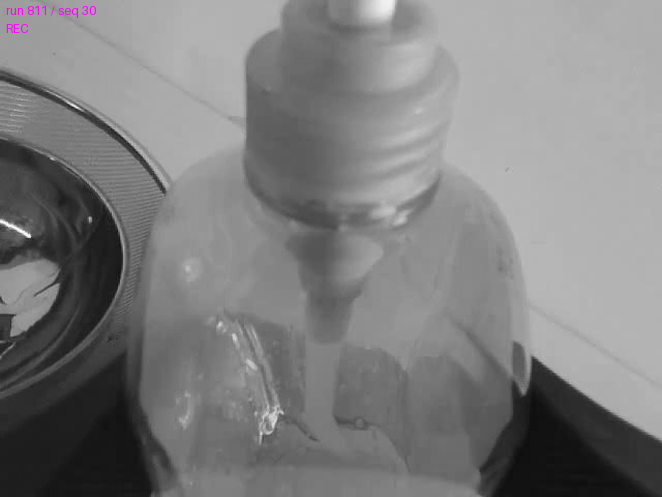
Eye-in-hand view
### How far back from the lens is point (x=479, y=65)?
36 cm

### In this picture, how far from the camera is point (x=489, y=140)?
39 cm

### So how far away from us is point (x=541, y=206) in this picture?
41 cm

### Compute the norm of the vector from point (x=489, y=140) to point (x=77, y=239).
29 cm

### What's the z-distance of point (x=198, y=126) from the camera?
42 cm

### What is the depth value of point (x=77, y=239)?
25 cm

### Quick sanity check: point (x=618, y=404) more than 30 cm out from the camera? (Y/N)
Y

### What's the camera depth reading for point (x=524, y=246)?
44 cm

